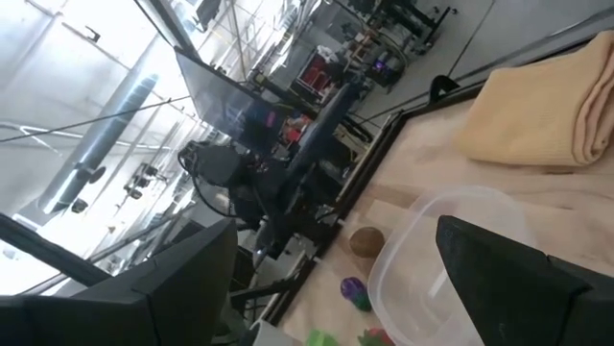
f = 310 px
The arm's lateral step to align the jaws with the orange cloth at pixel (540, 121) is 23 centimetres to the right.
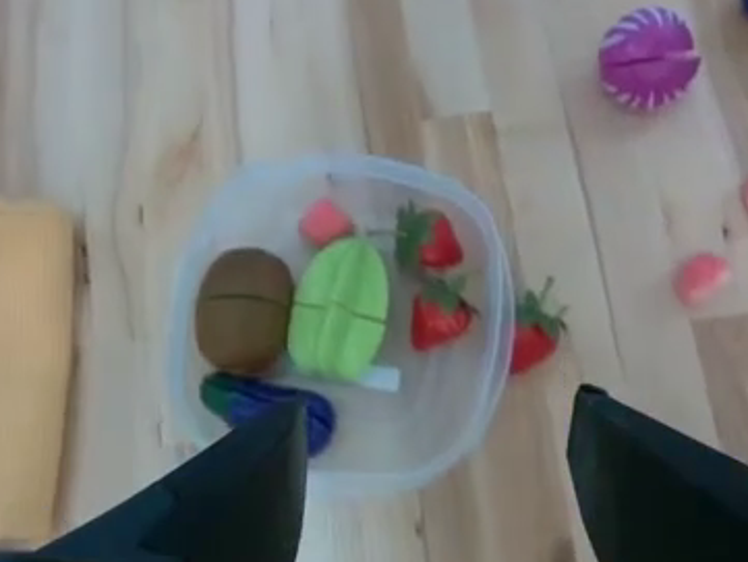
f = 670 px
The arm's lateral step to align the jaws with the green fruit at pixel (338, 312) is 3 centimetres to the left.
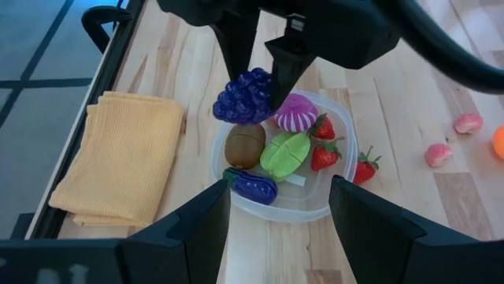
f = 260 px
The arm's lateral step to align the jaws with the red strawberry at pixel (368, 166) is 13 centimetres to the right.
